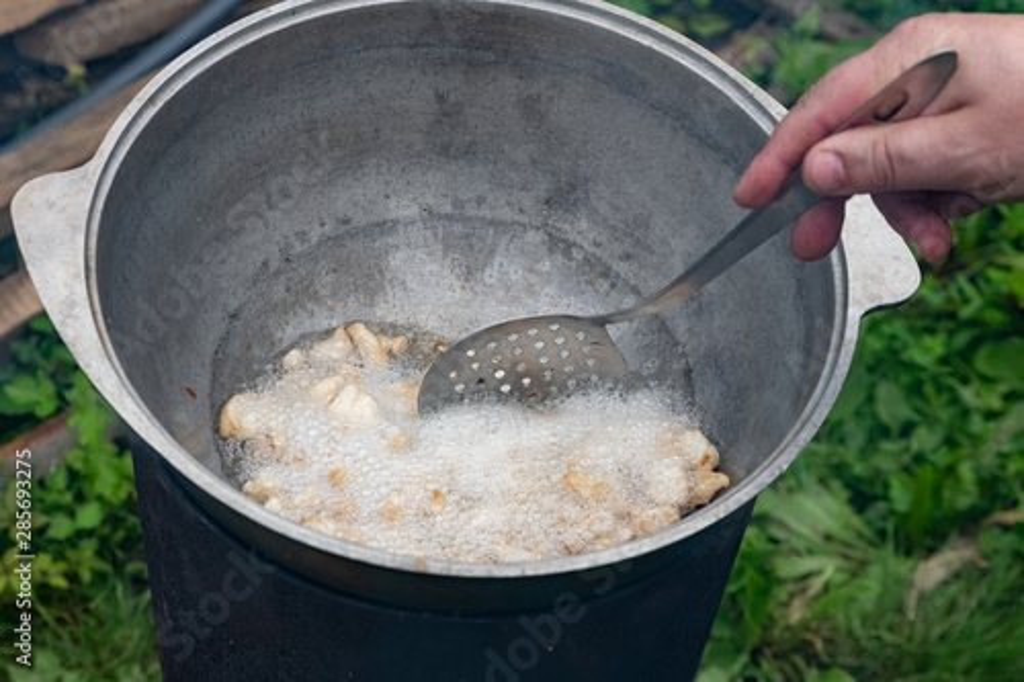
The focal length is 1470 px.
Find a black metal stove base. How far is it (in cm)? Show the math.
Pixel: (410, 644)
Endpoints: (152, 588), (705, 637)
Size in the image = sqrt((705 - 152)^2 + (637 - 588)^2) = 555 px
Physical size: about 26.8 cm
Distance from the camera = focal length * physical size / size in the image = 1470 * 26.8 / 555 = 71.0 cm
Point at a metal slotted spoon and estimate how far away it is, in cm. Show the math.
Pixel: (586, 338)
Endpoints: (422, 412), (955, 68)
Size in the image = sqrt((955 - 422)^2 + (412 - 68)^2) = 634 px
Physical size: about 35.9 cm
Distance from the camera = focal length * physical size / size in the image = 1470 * 35.9 / 634 = 83.2 cm
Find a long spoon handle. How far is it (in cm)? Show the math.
Pixel: (795, 193)
Endpoints: (594, 320), (955, 54)
Size in the image = sqrt((955 - 594)^2 + (320 - 54)^2) = 448 px
Physical size: about 21.6 cm
Distance from the camera = focal length * physical size / size in the image = 1470 * 21.6 / 448 = 70.9 cm
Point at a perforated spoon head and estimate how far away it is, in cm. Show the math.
Pixel: (525, 363)
Endpoints: (422, 381), (617, 347)
Size in the image = sqrt((617 - 422)^2 + (381 - 347)^2) = 198 px
Physical size: about 11.2 cm
Distance from the camera = focal length * physical size / size in the image = 1470 * 11.2 / 198 = 83.2 cm
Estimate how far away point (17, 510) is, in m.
0.984
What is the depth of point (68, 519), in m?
0.985
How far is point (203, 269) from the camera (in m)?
0.820
